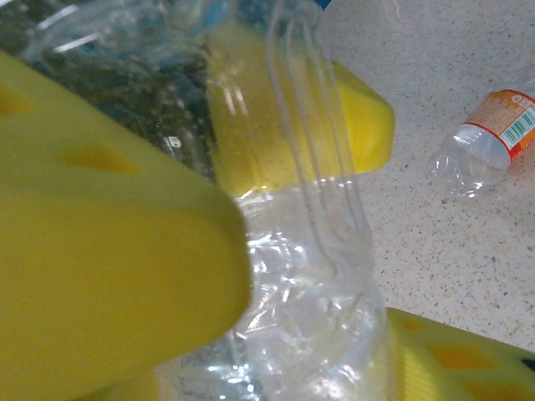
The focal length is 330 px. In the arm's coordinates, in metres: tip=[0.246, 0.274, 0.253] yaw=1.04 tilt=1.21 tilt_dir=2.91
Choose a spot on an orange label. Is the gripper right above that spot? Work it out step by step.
Orange label: pixel (503, 112)
Spot straight below the gripper: (472, 399)
Gap right in the picture ≈ 0.105 m
Gap up in the picture ≈ 0.191 m
Picture right, in the arm's axes = (cos(yaw), sin(yaw)) = (cos(1.04), sin(1.04)) = (0.506, 0.862)
Picture up, in the arm's axes = (-sin(yaw), cos(yaw)) = (-0.862, 0.506)
Move = gap right × picture right + gap up × picture up = 0.105 × (0.506, 0.862) + 0.191 × (-0.862, 0.506) = (-0.112, 0.187) m
Goal = tip + move = (0.246, 0.274) + (-0.112, 0.187) = (0.134, 0.461) m
Distance to move = √((-0.112)² + 0.187²) = 0.218 m
Lined up (within 0.02 m)? 0.218 ≥ 0.02, so no
